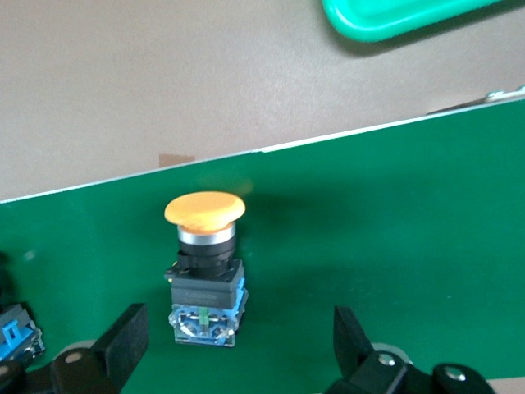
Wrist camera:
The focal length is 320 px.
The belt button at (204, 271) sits 31 millimetres from the gripper's fingertips.
